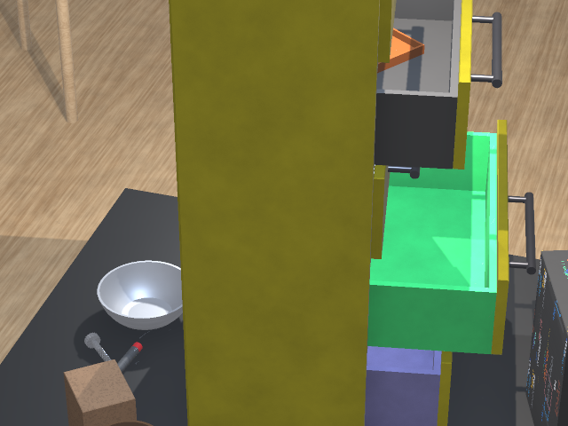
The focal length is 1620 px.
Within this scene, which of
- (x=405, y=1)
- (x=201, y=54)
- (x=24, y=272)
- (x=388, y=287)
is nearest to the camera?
(x=201, y=54)

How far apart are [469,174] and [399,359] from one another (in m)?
0.26

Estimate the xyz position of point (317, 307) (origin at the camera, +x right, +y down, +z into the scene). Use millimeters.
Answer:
(37, 104, 1786)

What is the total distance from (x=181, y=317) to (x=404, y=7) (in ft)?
1.62

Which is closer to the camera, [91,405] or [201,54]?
[201,54]

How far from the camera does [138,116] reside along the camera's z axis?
12.292 feet

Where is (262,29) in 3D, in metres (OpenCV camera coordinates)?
(-0.021, -0.181, 1.600)

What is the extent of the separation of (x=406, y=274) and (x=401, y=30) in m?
0.29

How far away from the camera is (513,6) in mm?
4206

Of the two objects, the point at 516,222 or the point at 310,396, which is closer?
the point at 310,396

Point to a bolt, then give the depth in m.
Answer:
(94,343), 2.034 m

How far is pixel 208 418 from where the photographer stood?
1.89 meters

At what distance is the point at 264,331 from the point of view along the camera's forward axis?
1812mm

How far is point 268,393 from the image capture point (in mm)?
1863

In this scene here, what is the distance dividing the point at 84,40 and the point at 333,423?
92.35 inches

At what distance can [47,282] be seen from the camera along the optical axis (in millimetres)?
3216

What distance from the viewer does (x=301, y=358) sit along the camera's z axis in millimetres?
1829

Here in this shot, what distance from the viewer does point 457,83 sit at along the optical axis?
5.469 feet
